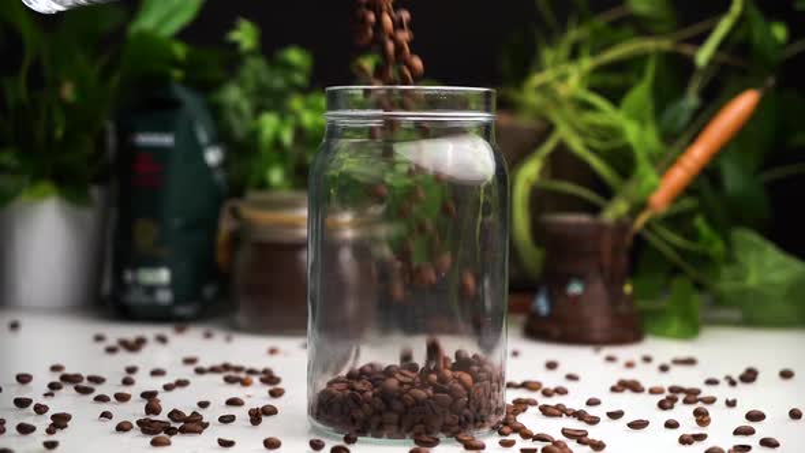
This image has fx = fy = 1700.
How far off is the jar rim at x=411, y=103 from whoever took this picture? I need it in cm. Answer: approx. 82.7 cm
